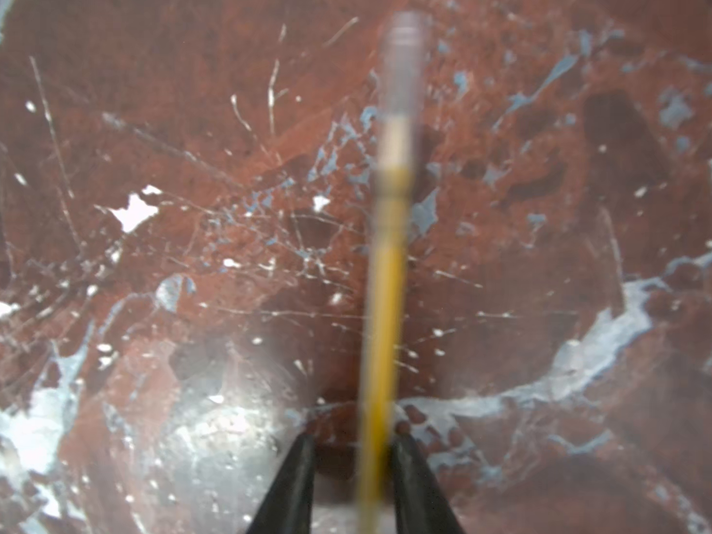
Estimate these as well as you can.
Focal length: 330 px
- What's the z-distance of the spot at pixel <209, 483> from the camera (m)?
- 0.101 meters.
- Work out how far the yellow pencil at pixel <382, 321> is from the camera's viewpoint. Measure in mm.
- 93 millimeters.
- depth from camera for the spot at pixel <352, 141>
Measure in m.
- 0.086 meters.
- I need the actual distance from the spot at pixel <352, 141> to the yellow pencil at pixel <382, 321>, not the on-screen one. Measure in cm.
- 4.7 centimeters.
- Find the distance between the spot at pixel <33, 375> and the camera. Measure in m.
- 0.098 meters.
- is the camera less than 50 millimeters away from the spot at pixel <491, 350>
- No.
